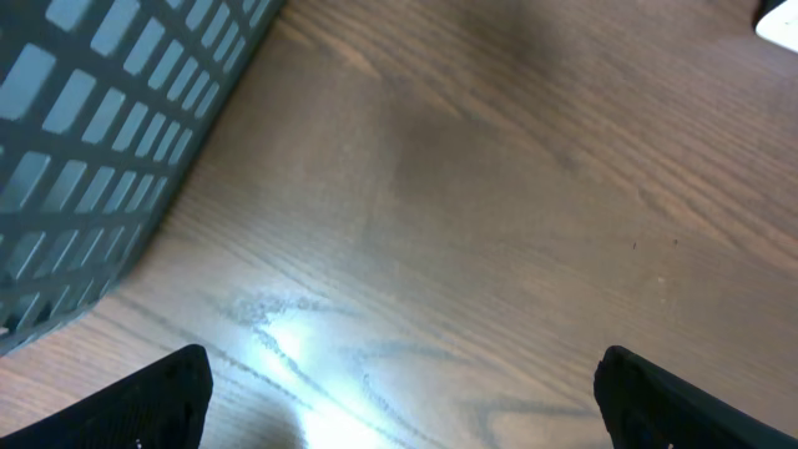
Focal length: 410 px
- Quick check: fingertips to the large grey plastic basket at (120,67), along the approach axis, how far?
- Ignoring sideways offset, the large grey plastic basket at (120,67) is ahead of the fingertips along the gripper's pointing direction by 118 millimeters.
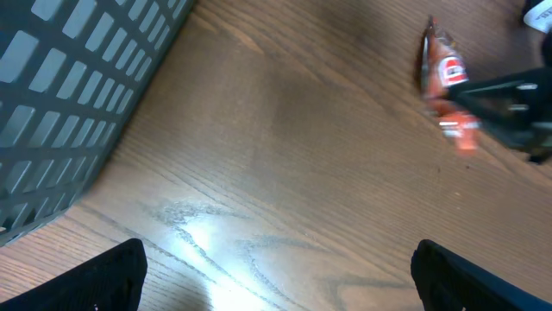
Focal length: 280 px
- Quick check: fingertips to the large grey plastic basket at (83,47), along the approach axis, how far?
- Ignoring sideways offset, the large grey plastic basket at (83,47) is ahead of the fingertips along the gripper's pointing direction by 118 millimeters.
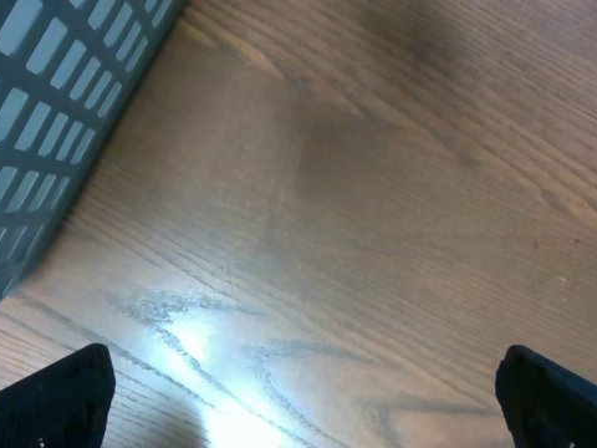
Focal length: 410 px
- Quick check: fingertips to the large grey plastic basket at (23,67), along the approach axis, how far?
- Ignoring sideways offset, the large grey plastic basket at (23,67) is ahead of the fingertips along the gripper's pointing direction by 118 millimeters.
